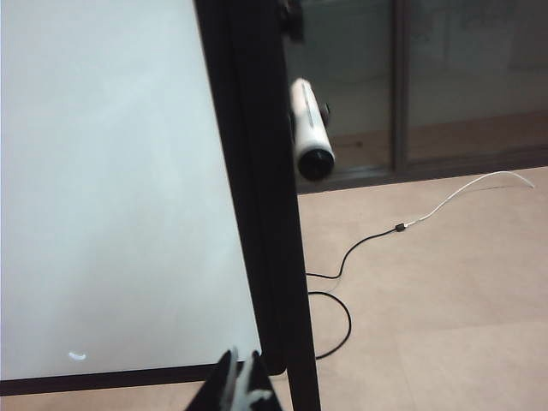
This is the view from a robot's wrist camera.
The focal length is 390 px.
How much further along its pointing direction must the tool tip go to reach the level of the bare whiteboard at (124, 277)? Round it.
0.12 metres
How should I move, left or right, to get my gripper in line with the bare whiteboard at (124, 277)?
left
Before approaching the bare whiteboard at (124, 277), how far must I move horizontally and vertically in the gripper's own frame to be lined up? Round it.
left by 0.09 metres and down by 0.08 metres
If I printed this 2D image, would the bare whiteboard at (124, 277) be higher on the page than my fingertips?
yes
